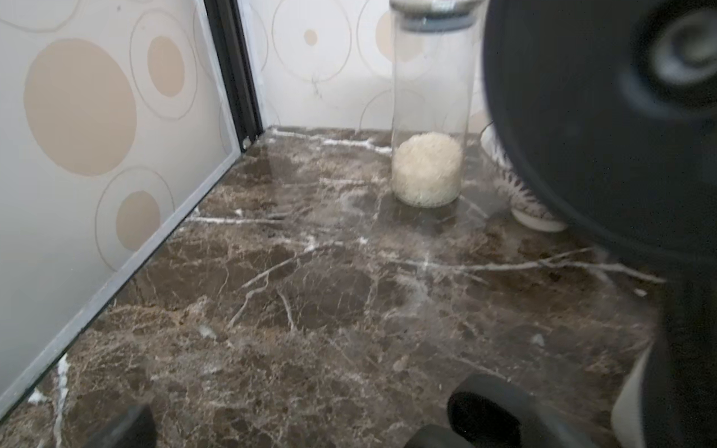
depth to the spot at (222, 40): 456 millimeters
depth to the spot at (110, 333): 249 millimeters
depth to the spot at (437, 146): 310 millimeters
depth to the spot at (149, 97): 373 millimeters
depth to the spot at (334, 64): 477 millimeters
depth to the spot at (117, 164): 342 millimeters
